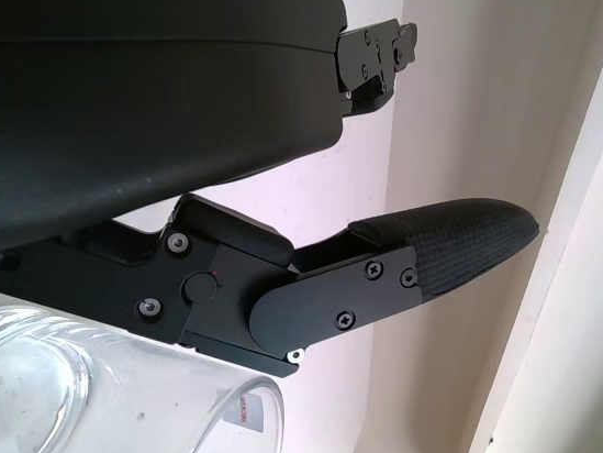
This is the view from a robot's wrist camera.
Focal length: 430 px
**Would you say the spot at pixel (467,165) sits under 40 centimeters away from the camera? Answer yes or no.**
No.

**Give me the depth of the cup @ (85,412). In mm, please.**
Approx. 153 millimeters.

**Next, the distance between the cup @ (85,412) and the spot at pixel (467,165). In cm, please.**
Approx. 48.8 centimeters.

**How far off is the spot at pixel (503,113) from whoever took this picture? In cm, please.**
Approx. 48.8 centimeters.

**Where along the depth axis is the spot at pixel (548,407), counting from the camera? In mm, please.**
Approx. 674 millimeters.

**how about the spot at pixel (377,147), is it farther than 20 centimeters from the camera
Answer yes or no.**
Yes.

